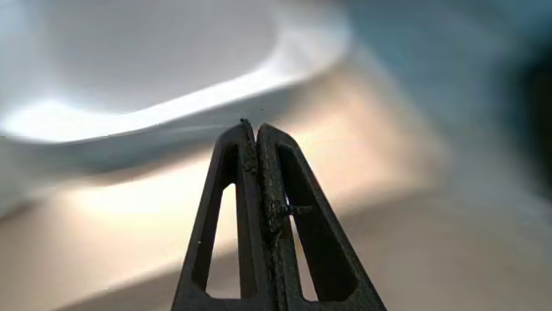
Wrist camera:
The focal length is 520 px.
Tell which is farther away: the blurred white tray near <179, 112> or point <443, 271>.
point <443, 271>
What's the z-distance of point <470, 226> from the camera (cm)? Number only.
160.1
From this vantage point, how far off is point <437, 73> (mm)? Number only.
1792
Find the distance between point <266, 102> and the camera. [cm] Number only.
57.5
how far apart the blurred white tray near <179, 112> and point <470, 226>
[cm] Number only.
129.7
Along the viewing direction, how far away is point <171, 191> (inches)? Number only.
20.3
